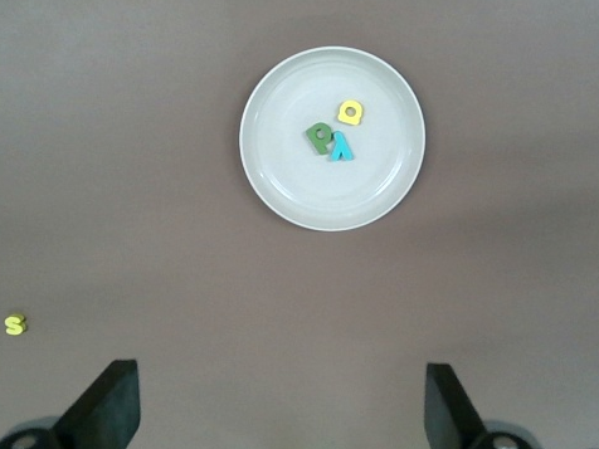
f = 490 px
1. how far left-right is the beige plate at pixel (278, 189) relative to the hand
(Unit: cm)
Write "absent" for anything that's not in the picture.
3.1 cm to the left.
